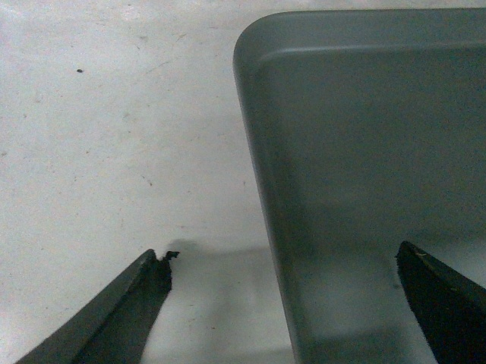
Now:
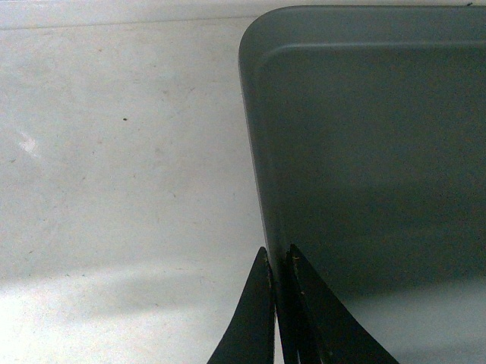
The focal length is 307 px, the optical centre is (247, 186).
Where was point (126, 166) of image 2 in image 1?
[76, 137]
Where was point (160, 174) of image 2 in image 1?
[129, 151]
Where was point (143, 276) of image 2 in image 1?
hidden
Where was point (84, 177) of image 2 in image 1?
[6, 152]
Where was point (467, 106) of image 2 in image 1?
out of view
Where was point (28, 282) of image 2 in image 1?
out of view
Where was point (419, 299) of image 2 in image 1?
out of view
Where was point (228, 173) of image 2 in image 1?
[235, 151]
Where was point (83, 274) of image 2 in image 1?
out of view
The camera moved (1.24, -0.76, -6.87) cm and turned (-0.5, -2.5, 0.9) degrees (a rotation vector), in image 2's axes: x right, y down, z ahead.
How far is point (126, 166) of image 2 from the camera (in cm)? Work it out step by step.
In image 1: (76, 137)
Lens distortion: small
With the camera's turn undone = (76, 137) rotated by (0.5, 2.5, -0.9) degrees = (92, 138)
Parallax in x = 92 - 126 = -34 px
Pixels from centre = 92 - 247 = -155 px
Depth = (focal length * move right - pixels from centre * move ahead) / parallax = (307 * 1.24 - (-155) * (-6.87)) / (-34) = (380.68 - 1064.85) / (-34) = -684.17 / (-34) = 20.1 cm
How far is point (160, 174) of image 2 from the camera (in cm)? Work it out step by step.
In image 1: (129, 151)
Lens distortion: small
With the camera's turn undone = (129, 151) rotated by (0.5, 2.5, -0.9) degrees = (143, 151)
Parallax in y = 151 - 174 = -23 px
Pixels from centre = 151 - 186 = -35 px
Depth = (focal length * move down - pixels from centre * move ahead) / parallax = (307 * (-0.76) - (-35) * (-6.87)) / (-23) = (-233.32 - 240.45) / (-23) = -473.77 / (-23) = 20.6 cm
